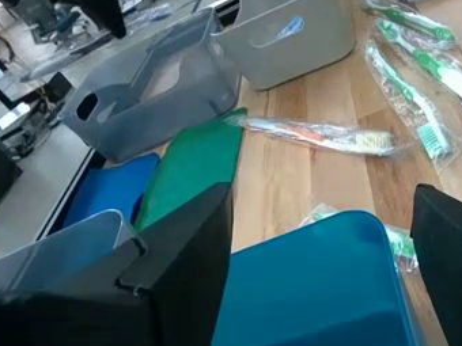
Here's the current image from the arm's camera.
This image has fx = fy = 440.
Input: Should the end effector go left or right so it's aligned with the green toothbrush located at (450, 72)?
Output: right
Input: Which vertical way does the arm shift, in its camera's picture, to aim straight at the teal bin located at (317, 319)?
Output: down
Input: How far must the jaws travel forward to reach the level of the green toothbrush located at (450, 72)?
Output: around 9.8 inches
Input: Along the gripper's forward direction, how far do the fingertips have left to the teal bin located at (317, 319)?
Output: around 3.5 inches
